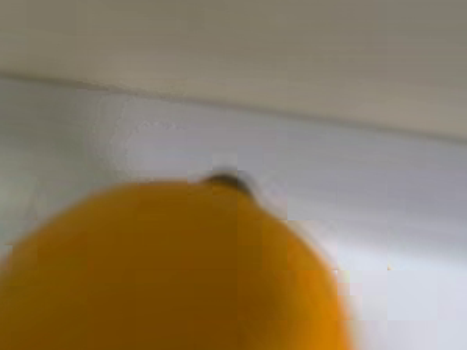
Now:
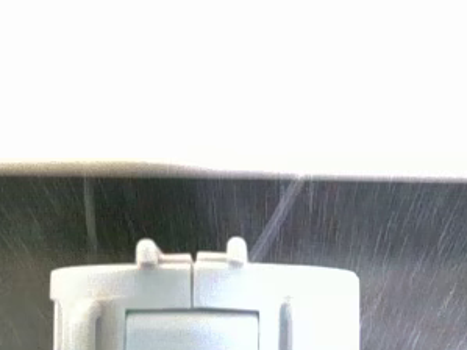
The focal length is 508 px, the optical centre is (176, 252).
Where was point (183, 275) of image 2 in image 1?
moved
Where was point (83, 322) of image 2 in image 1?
moved
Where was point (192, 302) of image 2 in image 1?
moved
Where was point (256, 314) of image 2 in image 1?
out of view
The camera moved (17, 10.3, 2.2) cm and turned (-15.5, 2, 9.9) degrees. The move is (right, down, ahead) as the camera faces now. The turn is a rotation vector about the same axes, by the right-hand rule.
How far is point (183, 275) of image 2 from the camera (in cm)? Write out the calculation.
Same point in image 1: it moved, so can't triangulate
Estimated depth ~ 8.0 cm
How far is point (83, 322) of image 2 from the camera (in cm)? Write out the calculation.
Same point in image 1: it moved, so can't triangulate
Estimated depth ~ 7.8 cm
